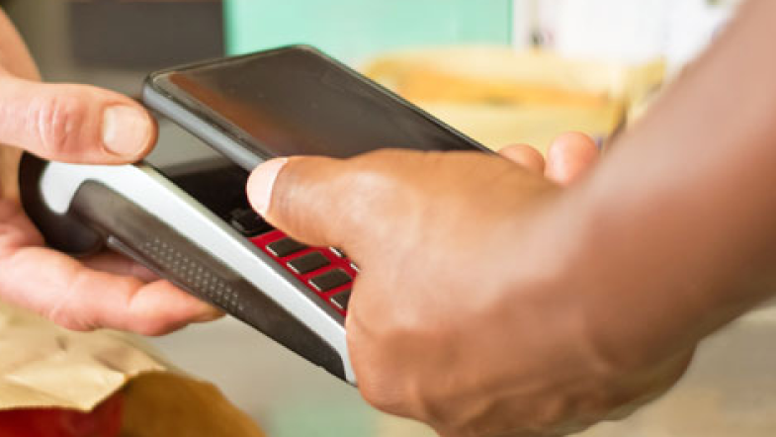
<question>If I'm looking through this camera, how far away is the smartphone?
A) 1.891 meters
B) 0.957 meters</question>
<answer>B)</answer>
